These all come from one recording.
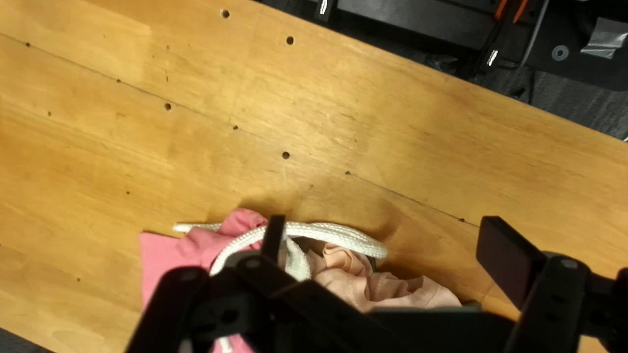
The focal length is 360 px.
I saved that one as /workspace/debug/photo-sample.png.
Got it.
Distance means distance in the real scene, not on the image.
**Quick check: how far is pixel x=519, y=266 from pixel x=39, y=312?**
699 millimetres.

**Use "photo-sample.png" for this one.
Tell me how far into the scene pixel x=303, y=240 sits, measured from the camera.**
455 millimetres.

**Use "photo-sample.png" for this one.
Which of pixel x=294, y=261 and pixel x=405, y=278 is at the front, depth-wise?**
Pixel x=294, y=261.

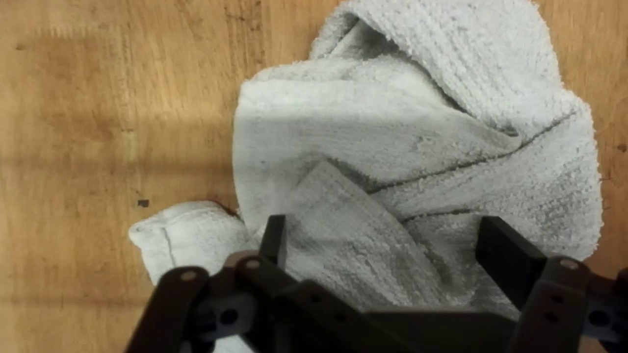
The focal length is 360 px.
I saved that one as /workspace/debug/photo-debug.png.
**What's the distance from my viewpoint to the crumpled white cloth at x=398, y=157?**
156 millimetres.

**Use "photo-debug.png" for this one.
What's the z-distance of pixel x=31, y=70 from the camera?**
186 millimetres.

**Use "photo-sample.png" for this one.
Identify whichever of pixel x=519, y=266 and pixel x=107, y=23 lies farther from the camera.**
Pixel x=107, y=23.

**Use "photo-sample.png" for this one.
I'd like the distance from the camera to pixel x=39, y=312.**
571 millimetres.

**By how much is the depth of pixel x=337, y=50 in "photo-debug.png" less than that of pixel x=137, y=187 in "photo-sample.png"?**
315 millimetres.

